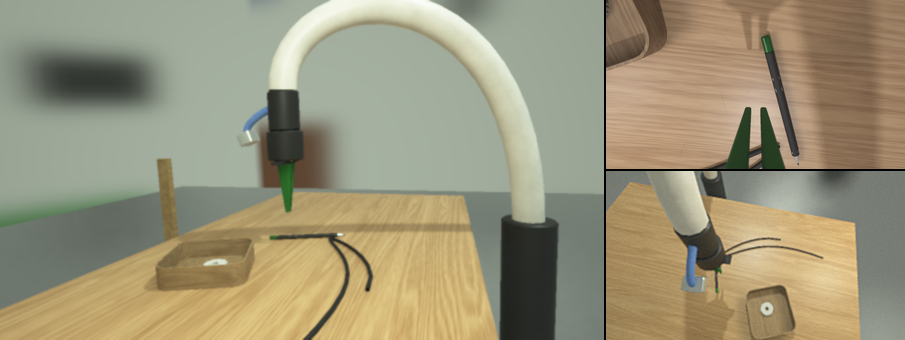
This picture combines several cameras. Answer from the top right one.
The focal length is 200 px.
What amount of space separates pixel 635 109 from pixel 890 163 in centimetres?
28.6

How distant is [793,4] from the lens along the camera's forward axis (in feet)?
0.567

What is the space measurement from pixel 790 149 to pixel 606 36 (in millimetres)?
209

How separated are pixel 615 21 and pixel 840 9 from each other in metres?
0.196

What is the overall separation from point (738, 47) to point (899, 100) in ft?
0.552

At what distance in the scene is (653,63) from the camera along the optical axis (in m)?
0.193

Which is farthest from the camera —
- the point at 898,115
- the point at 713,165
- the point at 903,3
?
the point at 713,165

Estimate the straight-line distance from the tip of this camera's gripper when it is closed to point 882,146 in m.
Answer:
0.168

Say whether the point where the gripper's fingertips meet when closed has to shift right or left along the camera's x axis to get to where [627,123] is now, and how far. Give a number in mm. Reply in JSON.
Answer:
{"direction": "left", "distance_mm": 137}

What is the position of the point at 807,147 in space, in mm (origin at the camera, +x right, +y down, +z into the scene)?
(58, 69, 224)

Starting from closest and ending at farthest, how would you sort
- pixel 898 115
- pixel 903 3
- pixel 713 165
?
pixel 903 3, pixel 898 115, pixel 713 165

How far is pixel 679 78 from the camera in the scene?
198 millimetres

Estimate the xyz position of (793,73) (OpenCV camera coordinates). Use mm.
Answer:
(37, -10, 195)

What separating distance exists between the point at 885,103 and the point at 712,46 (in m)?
0.180

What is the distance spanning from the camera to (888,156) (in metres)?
0.227

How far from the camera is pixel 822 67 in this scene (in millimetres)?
192

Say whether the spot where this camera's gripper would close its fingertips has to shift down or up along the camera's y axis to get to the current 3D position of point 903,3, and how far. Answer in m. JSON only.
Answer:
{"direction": "up", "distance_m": 0.087}

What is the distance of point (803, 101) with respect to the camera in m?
0.205

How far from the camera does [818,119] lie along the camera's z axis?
0.212 meters

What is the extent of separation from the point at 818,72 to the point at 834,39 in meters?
0.033

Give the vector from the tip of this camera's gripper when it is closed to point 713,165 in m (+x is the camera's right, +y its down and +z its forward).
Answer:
(-0.049, 0.075, 0.092)

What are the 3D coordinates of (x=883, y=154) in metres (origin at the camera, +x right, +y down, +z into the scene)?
(0.143, 0.078, 0.226)

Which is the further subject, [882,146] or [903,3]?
[882,146]

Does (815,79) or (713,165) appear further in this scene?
(713,165)

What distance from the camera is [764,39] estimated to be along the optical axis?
176 mm

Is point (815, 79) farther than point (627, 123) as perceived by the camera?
No

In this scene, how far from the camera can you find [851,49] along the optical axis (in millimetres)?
186
